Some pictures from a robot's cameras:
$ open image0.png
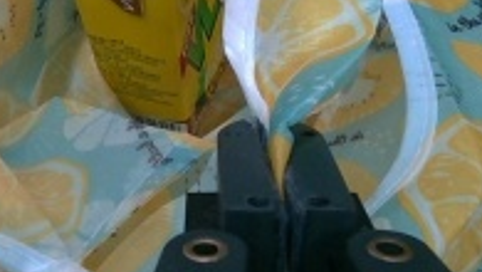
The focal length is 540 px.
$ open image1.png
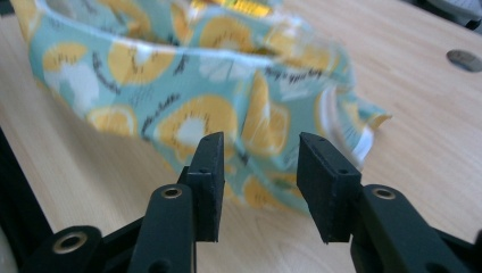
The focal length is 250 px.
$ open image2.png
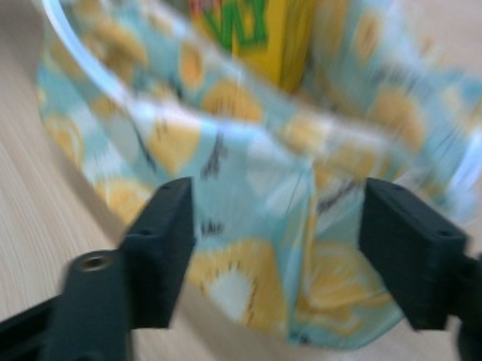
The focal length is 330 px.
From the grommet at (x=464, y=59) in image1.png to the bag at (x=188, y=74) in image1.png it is 0.411 m.
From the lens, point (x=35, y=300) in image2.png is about 0.155 m away.
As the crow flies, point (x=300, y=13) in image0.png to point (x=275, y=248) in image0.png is 0.064 m.
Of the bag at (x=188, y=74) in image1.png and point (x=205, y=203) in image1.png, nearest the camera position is point (x=205, y=203) in image1.png.
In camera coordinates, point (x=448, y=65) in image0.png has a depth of 0.162 m.
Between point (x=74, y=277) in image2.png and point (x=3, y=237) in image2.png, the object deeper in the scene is point (x=3, y=237) in image2.png.
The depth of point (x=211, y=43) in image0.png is 0.240 m.
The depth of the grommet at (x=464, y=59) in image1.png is 0.351 m.
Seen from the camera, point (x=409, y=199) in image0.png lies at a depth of 0.130 m.
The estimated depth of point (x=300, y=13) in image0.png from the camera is 0.126 m.
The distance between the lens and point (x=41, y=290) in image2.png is 0.157 m.
